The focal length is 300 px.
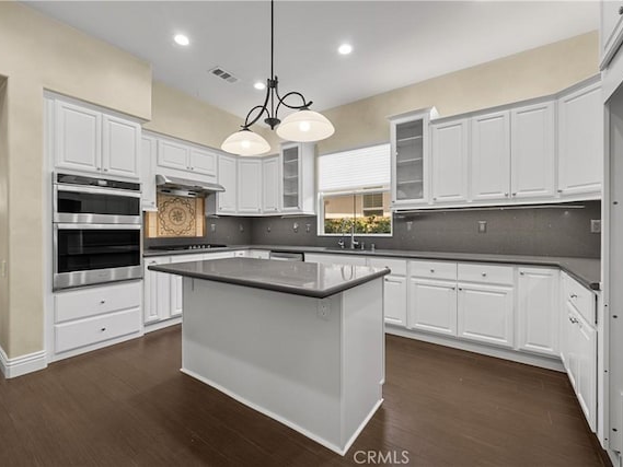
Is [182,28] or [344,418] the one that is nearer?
[344,418]

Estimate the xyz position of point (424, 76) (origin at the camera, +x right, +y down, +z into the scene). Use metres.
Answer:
(1.42, -1.99, 3.83)

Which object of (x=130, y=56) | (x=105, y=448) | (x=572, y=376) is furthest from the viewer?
(x=130, y=56)

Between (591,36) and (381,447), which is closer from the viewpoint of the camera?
(381,447)

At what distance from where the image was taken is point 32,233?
2641 mm

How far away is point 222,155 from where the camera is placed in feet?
15.9

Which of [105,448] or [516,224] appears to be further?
[516,224]

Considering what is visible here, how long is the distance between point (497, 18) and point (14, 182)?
14.8 feet

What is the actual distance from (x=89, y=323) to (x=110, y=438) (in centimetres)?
164

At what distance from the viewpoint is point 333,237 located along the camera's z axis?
4.78 meters

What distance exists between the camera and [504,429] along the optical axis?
189cm

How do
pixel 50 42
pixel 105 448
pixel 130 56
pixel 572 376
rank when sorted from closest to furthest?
pixel 105 448 < pixel 572 376 < pixel 50 42 < pixel 130 56

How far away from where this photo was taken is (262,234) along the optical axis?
5673 mm

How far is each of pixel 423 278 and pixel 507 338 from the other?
90cm

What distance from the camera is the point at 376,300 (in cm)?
208

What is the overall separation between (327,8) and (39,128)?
279cm

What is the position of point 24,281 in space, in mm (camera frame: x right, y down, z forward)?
(-2534, 425, 2603)

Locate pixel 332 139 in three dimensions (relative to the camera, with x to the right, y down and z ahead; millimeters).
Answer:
(322, -1487, 4762)

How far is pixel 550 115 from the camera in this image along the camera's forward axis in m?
2.86

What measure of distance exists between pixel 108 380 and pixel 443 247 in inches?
146

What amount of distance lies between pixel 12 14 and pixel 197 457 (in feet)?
12.2

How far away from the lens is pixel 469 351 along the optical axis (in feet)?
10.1

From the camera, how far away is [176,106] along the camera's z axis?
429 cm
